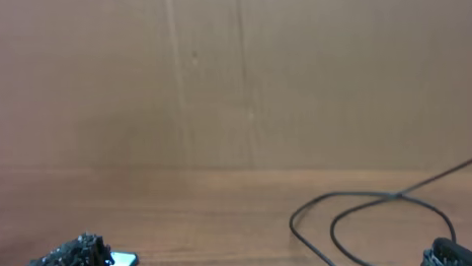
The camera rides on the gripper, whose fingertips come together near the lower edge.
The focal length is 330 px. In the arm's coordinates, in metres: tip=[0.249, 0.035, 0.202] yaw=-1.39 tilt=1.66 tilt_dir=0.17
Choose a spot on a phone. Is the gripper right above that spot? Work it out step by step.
Phone: pixel (125, 259)
Going straight down, the gripper lands: below the image
Offset right in the image ≈ -0.202 m
Offset up in the image ≈ 0.261 m
Image right, in the arm's axes = (cos(yaw), sin(yaw)) = (cos(-1.39), sin(-1.39)) = (0.180, -0.984)
Image up, in the arm's axes = (-sin(yaw), cos(yaw)) = (0.984, 0.180)
Move = offset right × image right + offset up × image up = -0.202 × (0.180, -0.984) + 0.261 × (0.984, 0.180) = (0.220, 0.246) m
Target = tip + move = (0.249, 0.035) + (0.220, 0.246) = (0.469, 0.281) m
Distance to move = √(0.220² + 0.246²) = 0.330 m
Lined up (within 0.02 m)? 0.330 ≥ 0.02, so no
